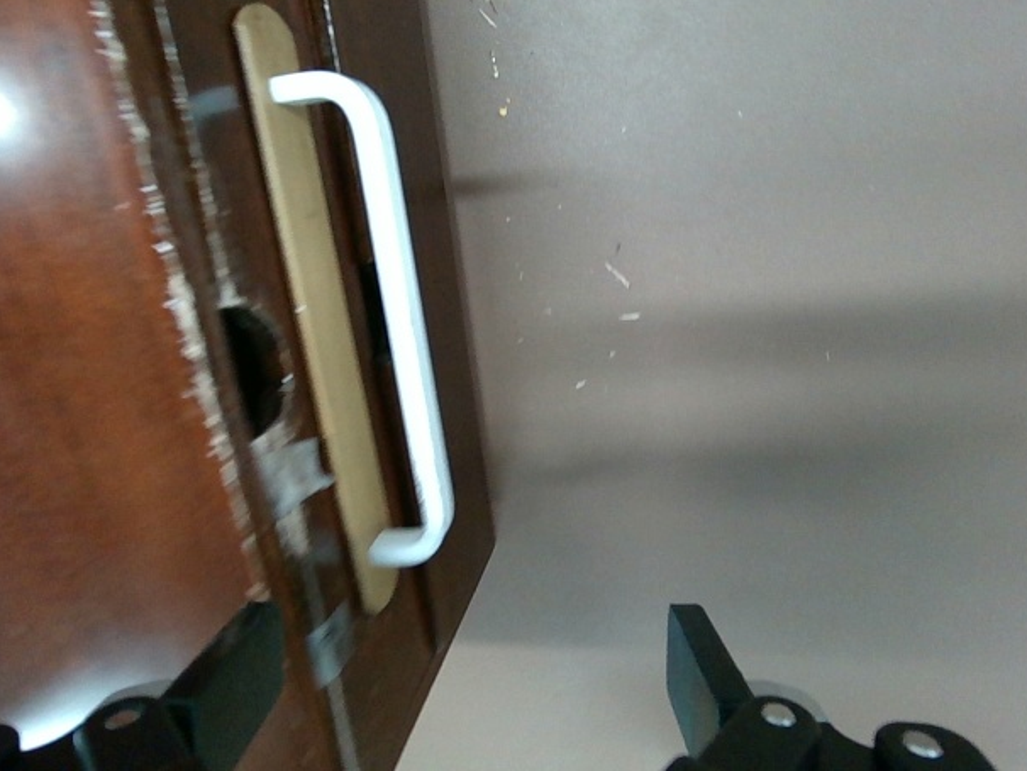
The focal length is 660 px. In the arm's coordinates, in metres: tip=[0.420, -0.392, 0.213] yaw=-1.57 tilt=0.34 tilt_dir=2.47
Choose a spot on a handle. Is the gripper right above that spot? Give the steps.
Handle: pixel (400, 316)
Going straight down, the gripper lands at: (579, 351)
Error right in the picture ≈ -0.036 m
Error up in the picture ≈ 0.062 m
Picture right, in the arm's axes = (cos(yaw), sin(yaw)) = (cos(-1.57), sin(-1.57)) = (0.001, -1.000)
Picture up, in the arm's axes = (-sin(yaw), cos(yaw)) = (1.000, 0.001)
Move = error right × picture right + error up × picture up = -0.036 × (0.001, -1.000) + 0.062 × (1.000, 0.001) = (0.062, 0.036) m
New position = tip + move = (0.420, -0.392) + (0.062, 0.036) = (0.482, -0.356) m
Distance to move = √(0.062² + 0.036²) = 0.072 m
Lined up (within 0.02 m)? 0.072 ≥ 0.02, so no
